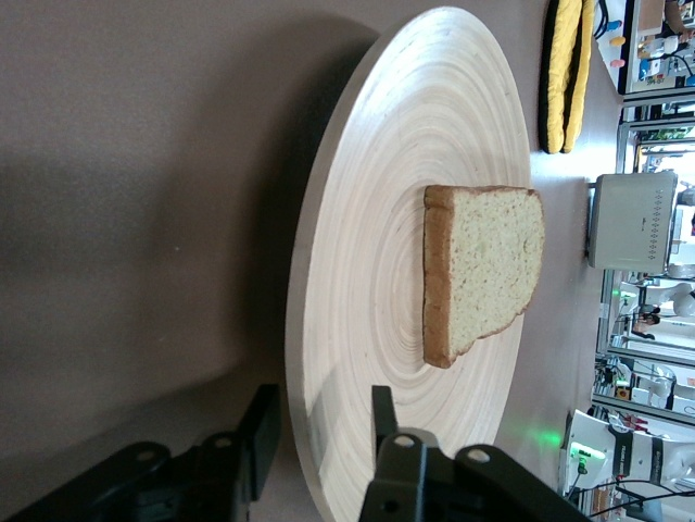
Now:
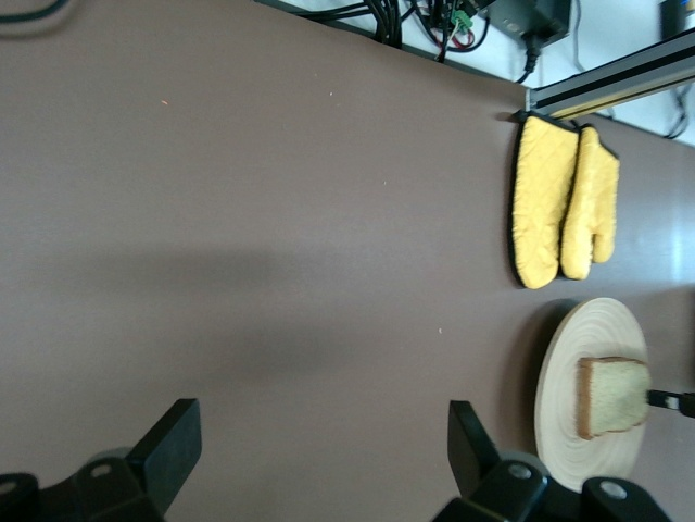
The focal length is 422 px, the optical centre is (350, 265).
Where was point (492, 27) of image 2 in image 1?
out of view
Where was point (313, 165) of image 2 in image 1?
out of view
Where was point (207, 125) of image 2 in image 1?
out of view
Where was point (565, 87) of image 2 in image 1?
out of view
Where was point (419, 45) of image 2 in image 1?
out of view
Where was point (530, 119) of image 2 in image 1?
out of view
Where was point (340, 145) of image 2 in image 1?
out of view
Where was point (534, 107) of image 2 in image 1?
out of view
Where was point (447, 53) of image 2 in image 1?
out of view
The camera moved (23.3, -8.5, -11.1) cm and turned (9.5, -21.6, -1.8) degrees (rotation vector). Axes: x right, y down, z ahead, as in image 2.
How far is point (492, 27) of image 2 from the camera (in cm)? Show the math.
Match in image 1: out of view, so can't triangulate
Depth ≈ 54.9 cm
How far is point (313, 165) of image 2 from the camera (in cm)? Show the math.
Match in image 1: out of view, so can't triangulate
Depth ≈ 39.9 cm
